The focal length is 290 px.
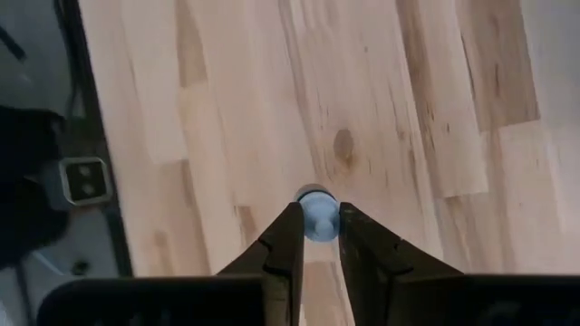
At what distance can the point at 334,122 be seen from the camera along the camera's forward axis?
267 mm

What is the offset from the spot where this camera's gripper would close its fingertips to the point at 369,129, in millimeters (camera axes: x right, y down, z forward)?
(56, -49, 151)

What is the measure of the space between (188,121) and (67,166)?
12.2cm

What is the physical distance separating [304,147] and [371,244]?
0.21 metres

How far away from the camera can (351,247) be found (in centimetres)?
8.4

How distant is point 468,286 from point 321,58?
0.26m

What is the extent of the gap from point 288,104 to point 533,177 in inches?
8.31

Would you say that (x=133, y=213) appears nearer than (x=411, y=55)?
No

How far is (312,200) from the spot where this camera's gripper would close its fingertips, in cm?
1.4

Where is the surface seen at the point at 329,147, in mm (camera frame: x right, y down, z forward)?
(32, -16, 269)

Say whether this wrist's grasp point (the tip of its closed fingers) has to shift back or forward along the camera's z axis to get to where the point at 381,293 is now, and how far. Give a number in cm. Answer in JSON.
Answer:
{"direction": "back", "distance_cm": 4.5}

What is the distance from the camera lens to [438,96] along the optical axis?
24.5 centimetres

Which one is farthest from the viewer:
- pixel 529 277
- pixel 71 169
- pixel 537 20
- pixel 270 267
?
pixel 71 169

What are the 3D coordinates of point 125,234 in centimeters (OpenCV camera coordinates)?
(-19.4, 8.1, 33.6)

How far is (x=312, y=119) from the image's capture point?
272 mm

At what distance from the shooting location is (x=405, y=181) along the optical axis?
25.5 cm

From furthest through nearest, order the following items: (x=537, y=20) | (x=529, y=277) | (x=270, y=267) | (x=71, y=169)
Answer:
(x=71, y=169), (x=537, y=20), (x=270, y=267), (x=529, y=277)

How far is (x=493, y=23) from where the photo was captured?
232 mm

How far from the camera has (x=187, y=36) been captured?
0.30 m

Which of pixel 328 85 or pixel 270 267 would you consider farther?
pixel 328 85

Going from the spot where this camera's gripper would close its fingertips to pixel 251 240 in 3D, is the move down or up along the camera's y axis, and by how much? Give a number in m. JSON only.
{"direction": "down", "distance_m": 0.057}

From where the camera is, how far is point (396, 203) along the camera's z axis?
0.26 m

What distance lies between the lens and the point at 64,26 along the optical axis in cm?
33.0

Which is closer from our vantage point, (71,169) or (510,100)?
(510,100)

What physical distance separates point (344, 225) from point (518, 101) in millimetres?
226

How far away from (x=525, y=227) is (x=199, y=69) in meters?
0.32

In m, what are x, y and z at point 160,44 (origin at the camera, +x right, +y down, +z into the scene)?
(-0.139, -0.125, 0.306)
